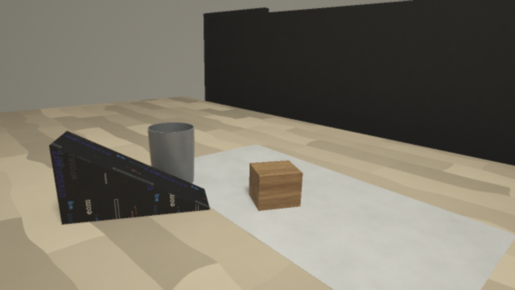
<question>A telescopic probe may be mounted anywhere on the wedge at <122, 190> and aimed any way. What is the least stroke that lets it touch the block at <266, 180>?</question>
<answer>5 centimeters.</answer>
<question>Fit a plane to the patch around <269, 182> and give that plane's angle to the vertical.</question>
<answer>0°.</answer>
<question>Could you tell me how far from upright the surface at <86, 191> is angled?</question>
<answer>0°.</answer>
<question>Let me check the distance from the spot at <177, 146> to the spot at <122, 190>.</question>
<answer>9 centimeters.</answer>
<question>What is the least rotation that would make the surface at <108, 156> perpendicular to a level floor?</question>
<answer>61°.</answer>
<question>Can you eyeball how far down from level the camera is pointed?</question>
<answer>16°.</answer>
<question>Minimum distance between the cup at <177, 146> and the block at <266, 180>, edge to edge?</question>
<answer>8 centimeters.</answer>
